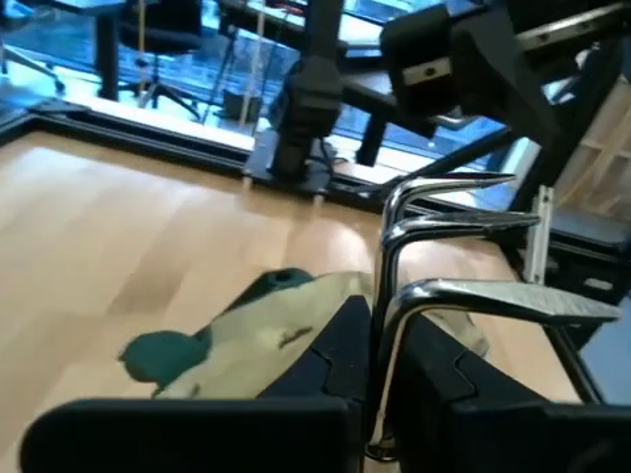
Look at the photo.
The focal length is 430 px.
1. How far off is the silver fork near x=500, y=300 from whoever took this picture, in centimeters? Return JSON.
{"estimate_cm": 7.4}
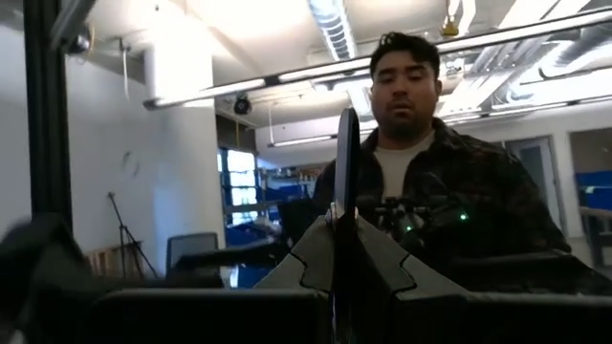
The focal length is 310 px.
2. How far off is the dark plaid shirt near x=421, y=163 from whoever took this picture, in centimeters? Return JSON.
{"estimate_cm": 74.9}
